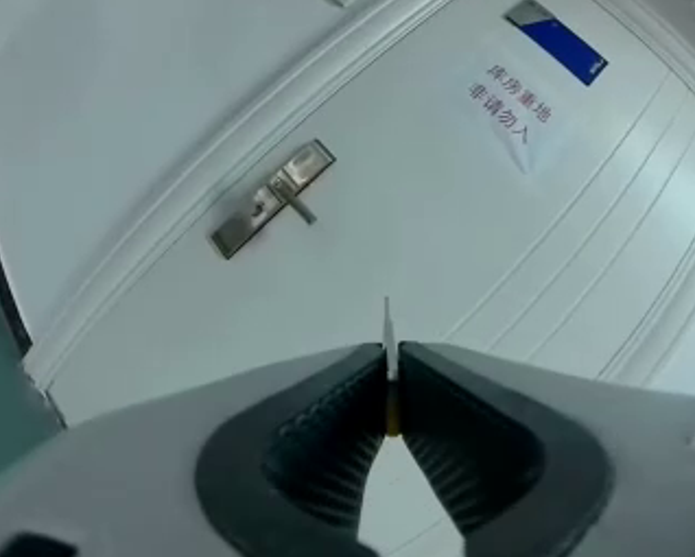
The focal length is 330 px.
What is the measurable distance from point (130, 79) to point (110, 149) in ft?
0.716

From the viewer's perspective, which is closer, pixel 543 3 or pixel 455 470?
pixel 455 470

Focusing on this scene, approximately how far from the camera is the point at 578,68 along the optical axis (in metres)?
0.589

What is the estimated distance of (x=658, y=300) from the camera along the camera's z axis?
0.603 m

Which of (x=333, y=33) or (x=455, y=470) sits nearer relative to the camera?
(x=455, y=470)

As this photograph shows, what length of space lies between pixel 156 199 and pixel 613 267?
1092 millimetres

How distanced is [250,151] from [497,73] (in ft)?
2.044

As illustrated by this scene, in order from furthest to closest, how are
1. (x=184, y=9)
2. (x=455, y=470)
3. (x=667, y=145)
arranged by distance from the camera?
(x=184, y=9)
(x=667, y=145)
(x=455, y=470)

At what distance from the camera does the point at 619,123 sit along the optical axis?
58.5cm

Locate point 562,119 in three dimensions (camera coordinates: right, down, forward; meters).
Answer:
(0.504, -0.348, 0.609)

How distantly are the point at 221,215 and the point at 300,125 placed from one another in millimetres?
280

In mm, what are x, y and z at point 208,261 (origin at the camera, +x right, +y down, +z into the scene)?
(-323, -31, 755)

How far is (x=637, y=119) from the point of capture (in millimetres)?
575

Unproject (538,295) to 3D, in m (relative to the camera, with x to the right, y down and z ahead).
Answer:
(0.402, 0.053, 0.649)

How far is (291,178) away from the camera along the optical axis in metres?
0.712

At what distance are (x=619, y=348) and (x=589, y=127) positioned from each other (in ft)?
1.706

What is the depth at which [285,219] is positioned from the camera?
2.368 ft

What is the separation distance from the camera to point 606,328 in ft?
2.063

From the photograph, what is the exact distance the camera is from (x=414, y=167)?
67.3 centimetres

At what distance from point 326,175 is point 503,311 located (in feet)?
1.580

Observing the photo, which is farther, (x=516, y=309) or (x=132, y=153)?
(x=132, y=153)

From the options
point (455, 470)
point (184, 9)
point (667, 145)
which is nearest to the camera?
point (455, 470)

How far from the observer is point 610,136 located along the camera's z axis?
1.944 ft
